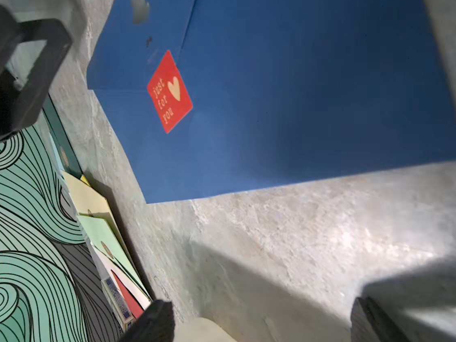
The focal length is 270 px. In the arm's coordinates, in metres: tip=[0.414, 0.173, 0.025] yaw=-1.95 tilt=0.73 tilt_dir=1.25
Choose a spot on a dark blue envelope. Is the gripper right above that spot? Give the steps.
Dark blue envelope: pixel (283, 8)
Where the gripper would land: (299, 267)
Offset right in the picture ≈ -0.013 m
Offset up in the picture ≈ 0.087 m
Picture right, in the arm's axes = (cos(yaw), sin(yaw)) = (cos(-1.95), sin(-1.95)) = (-0.370, -0.929)
Picture up, in the arm's axes = (-sin(yaw), cos(yaw)) = (0.929, -0.370)
Move = offset right × picture right + offset up × picture up = -0.013 × (-0.370, -0.929) + 0.087 × (0.929, -0.370) = (0.086, -0.020) m
Goal = tip + move = (0.414, 0.173) + (0.086, -0.020) = (0.500, 0.153) m
Length of the move = √(0.086² + (-0.020)²) = 0.088 m
Lined up (within 0.02 m)? 0.088 ≥ 0.02, so no
